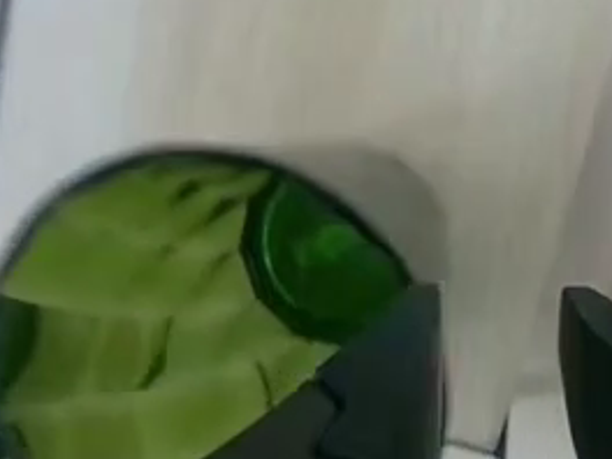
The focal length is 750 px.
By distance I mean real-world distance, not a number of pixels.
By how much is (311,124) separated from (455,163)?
0.05 m

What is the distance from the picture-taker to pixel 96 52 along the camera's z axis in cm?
27.9

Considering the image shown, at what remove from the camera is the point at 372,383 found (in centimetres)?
7.4

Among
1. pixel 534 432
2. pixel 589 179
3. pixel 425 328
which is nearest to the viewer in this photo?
pixel 425 328

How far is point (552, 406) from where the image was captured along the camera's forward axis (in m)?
0.31

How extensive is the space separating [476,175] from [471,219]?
15 millimetres

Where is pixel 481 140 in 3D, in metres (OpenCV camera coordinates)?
(0.059, -0.030, 0.247)

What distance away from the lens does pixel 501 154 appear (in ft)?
0.81

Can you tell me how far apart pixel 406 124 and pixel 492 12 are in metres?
0.05

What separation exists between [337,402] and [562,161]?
0.632 ft

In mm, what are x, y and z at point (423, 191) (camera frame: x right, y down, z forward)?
(41, -13, 256)

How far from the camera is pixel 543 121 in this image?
23.9 centimetres

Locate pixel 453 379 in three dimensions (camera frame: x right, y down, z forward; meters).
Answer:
(0.054, 0.054, 0.269)

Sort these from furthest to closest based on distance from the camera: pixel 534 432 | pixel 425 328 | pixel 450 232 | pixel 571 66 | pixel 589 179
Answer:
1. pixel 534 432
2. pixel 589 179
3. pixel 450 232
4. pixel 571 66
5. pixel 425 328

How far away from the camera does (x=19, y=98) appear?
0.957 ft

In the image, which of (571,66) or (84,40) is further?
(84,40)

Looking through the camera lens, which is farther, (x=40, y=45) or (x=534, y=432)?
(x=534, y=432)

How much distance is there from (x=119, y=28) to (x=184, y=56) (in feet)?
0.09

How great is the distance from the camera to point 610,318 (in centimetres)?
8.8

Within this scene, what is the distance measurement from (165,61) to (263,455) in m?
0.23

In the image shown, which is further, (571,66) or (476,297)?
(476,297)

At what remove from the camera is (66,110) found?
0.29 m

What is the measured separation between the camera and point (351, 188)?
0.26 m
